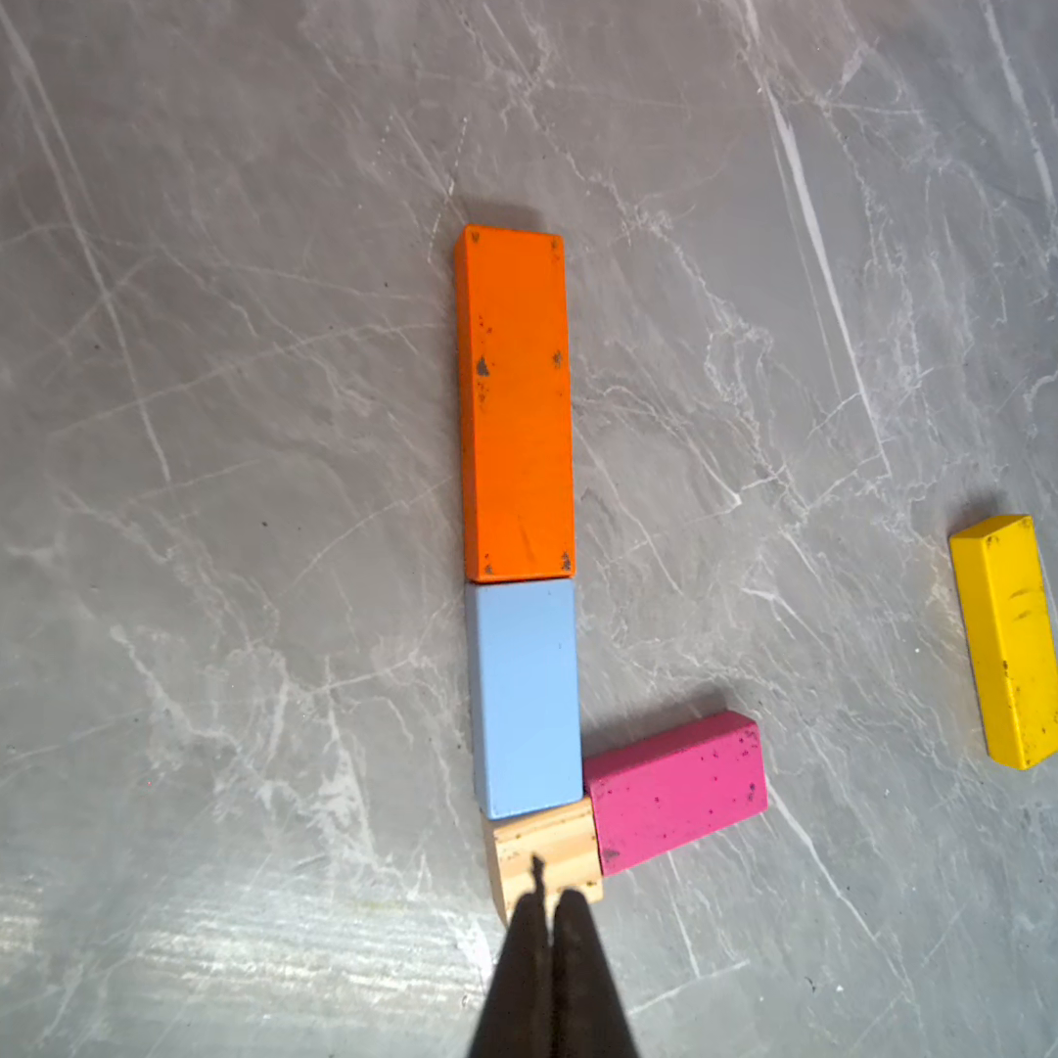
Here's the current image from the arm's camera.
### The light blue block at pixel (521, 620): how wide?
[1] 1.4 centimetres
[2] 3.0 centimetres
[2] 3.0 centimetres

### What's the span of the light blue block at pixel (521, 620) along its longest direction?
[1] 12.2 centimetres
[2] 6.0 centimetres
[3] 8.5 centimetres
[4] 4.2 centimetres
[2] 6.0 centimetres

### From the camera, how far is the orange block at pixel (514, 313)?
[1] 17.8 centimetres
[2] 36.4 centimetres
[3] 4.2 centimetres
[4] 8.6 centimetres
[1] 17.8 centimetres

